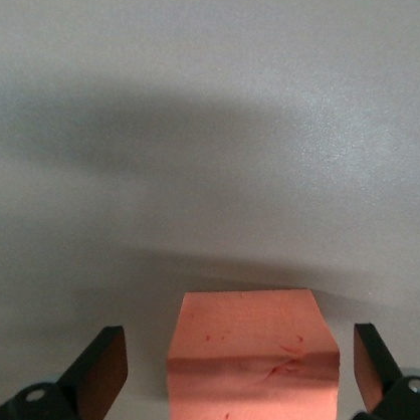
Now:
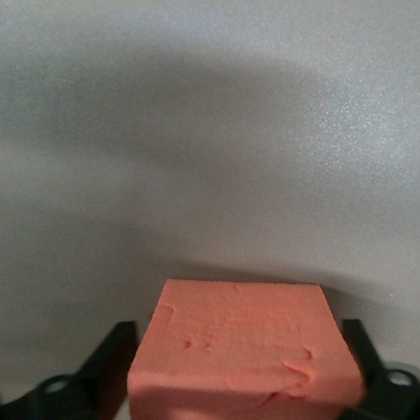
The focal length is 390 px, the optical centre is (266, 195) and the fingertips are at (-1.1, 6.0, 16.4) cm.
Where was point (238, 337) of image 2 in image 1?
[245, 331]
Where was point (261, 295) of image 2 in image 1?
[263, 299]
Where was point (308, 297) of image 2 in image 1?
[300, 299]
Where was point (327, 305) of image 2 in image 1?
[315, 304]
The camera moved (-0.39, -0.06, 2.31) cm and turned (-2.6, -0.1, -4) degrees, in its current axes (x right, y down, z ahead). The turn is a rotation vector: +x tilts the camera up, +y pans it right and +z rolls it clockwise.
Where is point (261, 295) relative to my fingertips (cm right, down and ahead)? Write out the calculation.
Match in image 1: (263, 299)
Lens distortion: small
Without the rotation = (263, 299) rotated by (2.6, 0.1, 4) degrees = (257, 280)
Shift in y = 280 - 295 = -15 px
Pixels from centre = 280 - 195 = 85 px
Depth = (focal length × move down - pixels from centre × move ahead) / shift = (390 × (-0.06) - 85 × 2.31) / (-15) = (-23.4 - 196.35) / (-15) = -219.75 / (-15) = 14.7 cm
Right of the camera = (x - centre x) × depth / focal length = (261 - 266) × 14.7 / 390 = -0.2 cm
Down from the camera = (y - centre y) × depth / focal length = (295 - 195) × 14.7 / 390 = 3.8 cm
Offset = (right, down, depth) - fingertips = (-0.2, 3.8, 14.7) - (-1.1, 6.0, 16.4) = (0.9, -2.2, -1.7) cm
Would the fingertips close on that exact spot? no
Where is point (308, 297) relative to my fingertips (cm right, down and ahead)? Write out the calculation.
Match in image 1: (300, 299)
Lens distortion: small
Without the rotation = (300, 299) rotated by (2.6, 0.1, 4) degrees = (294, 282)
Shift in y = 282 - 297 = -15 px
Pixels from centre = 282 - 195 = 87 px
Depth = (focal length × move down - pixels from centre × move ahead) / shift = (390 × (-0.06) - 87 × 2.31) / (-15) = (-23.4 - 200.97) / (-15) = -224.37 / (-15) = 15.0 cm
Right of the camera = (x - centre x) × depth / focal length = (308 - 266) × 15.0 / 390 = 1.6 cm
Down from the camera = (y - centre y) × depth / focal length = (297 - 195) × 15.0 / 390 = 3.9 cm
Offset = (right, down, depth) - fingertips = (1.6, 3.9, 15.0) - (-1.1, 6.0, 16.4) = (2.7, -2.1, -1.4) cm
Would the fingertips close on that exact spot? no
